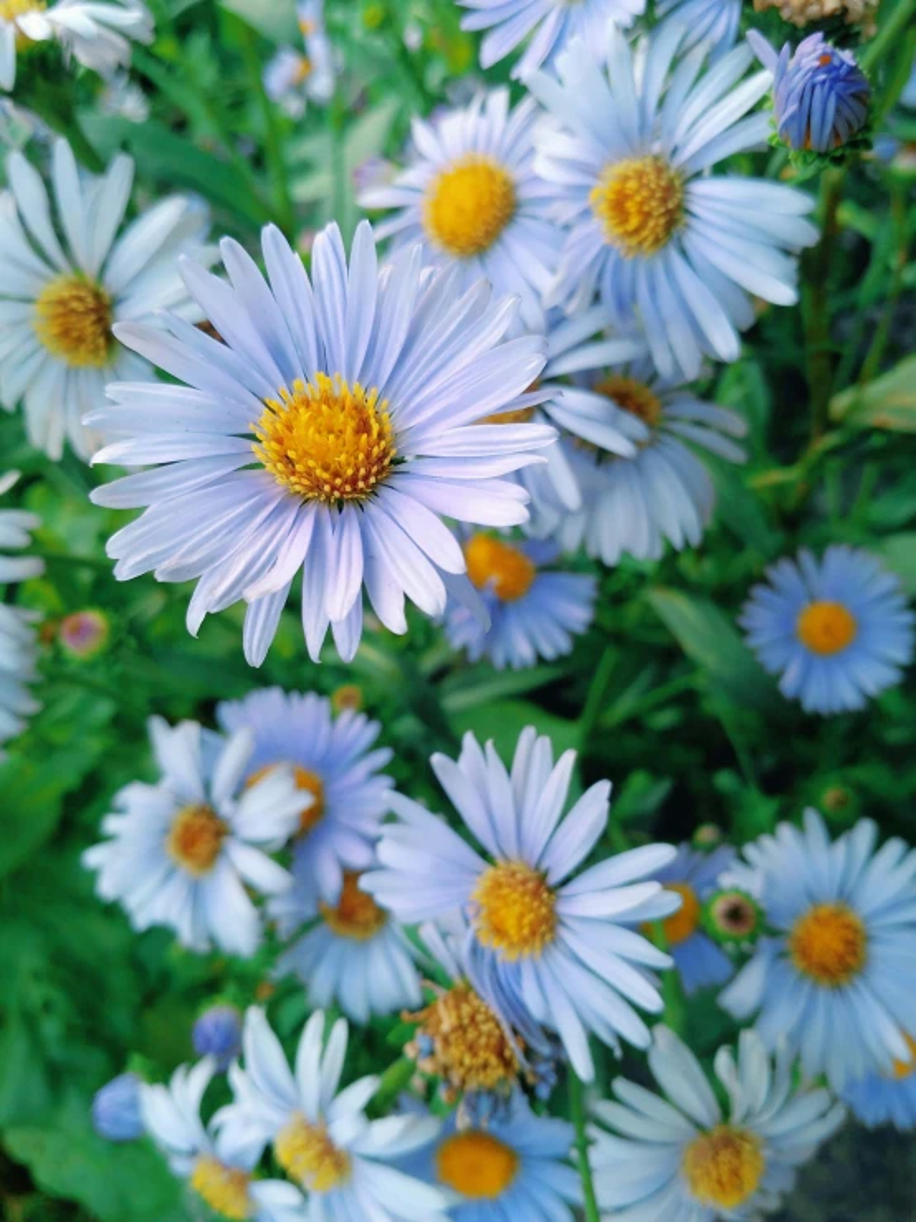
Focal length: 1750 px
| the pale blue flower located at (x=830, y=629) camera range | 28.1 cm |
| the yellow disc floret located at (x=326, y=440) camera range | 18.1 cm |
| pixel (x=572, y=988) camera range | 19.9 cm |
